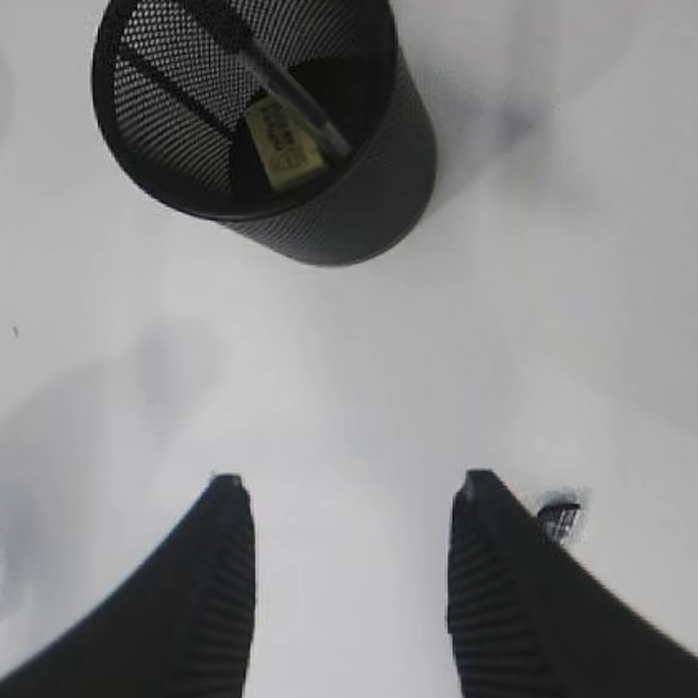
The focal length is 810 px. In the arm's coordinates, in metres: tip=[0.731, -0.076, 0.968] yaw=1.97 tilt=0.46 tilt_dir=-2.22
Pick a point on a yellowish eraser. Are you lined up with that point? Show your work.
Yellowish eraser: at (284, 143)
Where the gripper would land: (451, 380)
Offset right in the image ~ -0.062 m
Offset up in the image ~ 0.086 m
Image right, in the arm's axes = (cos(yaw), sin(yaw)) = (cos(1.97), sin(1.97)) = (-0.389, 0.921)
Image up, in the arm's axes = (-sin(yaw), cos(yaw)) = (-0.921, -0.389)
Move = offset right * image right + offset up * image up = -0.062 * (-0.389, 0.921) + 0.086 * (-0.921, -0.389) = (-0.055, -0.091) m
Goal = tip + move = (0.731, -0.076) + (-0.055, -0.091) = (0.676, -0.167) m
Distance to move = sqrt((-0.055)**2 + (-0.091)**2) = 0.106 m
Lined up (within 0.02 m)? 0.106 >= 0.02, so no
